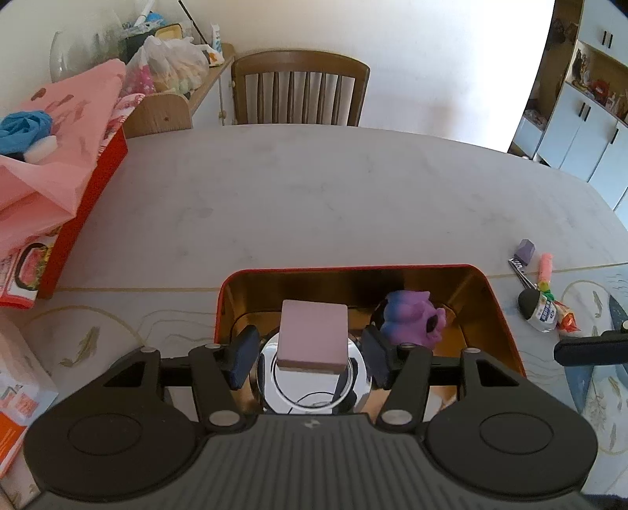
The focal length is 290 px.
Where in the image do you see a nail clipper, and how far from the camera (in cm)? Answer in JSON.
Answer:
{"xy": [521, 271], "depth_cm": 27.0}

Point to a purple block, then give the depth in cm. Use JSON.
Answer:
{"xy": [525, 251], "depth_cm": 27.9}

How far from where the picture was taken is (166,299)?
0.746 ft

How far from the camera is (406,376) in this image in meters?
0.08

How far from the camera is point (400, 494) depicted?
1.44 inches

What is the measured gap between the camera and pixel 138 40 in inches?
17.84

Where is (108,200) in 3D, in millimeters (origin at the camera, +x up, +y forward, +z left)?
(79, 305, 260)

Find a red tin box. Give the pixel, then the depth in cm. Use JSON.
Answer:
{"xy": [481, 307], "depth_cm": 18.7}

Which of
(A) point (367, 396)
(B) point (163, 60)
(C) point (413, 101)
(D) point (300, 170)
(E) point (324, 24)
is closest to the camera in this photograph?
(A) point (367, 396)

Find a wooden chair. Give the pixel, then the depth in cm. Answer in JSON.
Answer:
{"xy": [301, 61], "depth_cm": 80.4}

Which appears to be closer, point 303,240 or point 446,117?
point 303,240

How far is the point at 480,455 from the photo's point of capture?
41 millimetres

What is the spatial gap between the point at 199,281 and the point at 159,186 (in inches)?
6.56

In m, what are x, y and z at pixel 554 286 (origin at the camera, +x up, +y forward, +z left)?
(-0.030, 0.266, -0.296)

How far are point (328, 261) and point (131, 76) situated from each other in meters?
0.47

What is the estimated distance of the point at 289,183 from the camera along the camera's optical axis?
33.6 centimetres

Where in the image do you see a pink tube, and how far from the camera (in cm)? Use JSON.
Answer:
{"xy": [545, 266], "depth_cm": 26.7}

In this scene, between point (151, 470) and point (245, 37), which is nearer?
point (151, 470)

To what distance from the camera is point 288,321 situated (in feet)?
0.52

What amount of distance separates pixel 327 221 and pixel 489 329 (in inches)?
7.39

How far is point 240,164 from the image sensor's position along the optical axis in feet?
1.17

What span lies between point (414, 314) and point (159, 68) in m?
0.55
